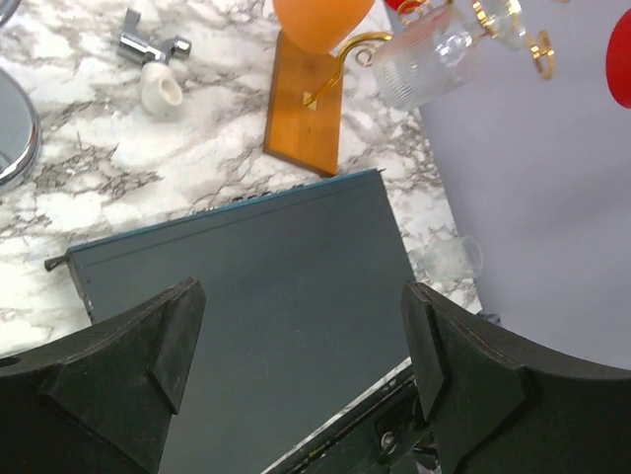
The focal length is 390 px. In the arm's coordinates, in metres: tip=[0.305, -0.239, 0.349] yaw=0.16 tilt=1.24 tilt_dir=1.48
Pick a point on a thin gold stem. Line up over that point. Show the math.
Thin gold stem: pixel (362, 39)
Going straight down, the gripper lands at: (123, 330)
Offset right in the picture ≈ 0.183 m
Offset up in the picture ≈ 0.342 m
Picture right, in the arm's axes = (cos(yaw), sin(yaw)) = (cos(0.16), sin(0.16)) = (0.987, 0.159)
Picture up, in the arm's axes = (-sin(yaw), cos(yaw)) = (-0.159, 0.987)
Move = offset right · picture right + offset up · picture up = 0.183 · (0.987, 0.159) + 0.342 · (-0.159, 0.987) = (0.126, 0.367) m
New position = tip + move = (0.305, -0.239) + (0.126, 0.367) = (0.431, 0.128) m
Distance to move = √(0.126² + 0.367²) = 0.388 m
Already lined up (within 0.02 m)? 0.388 ≥ 0.02, so no
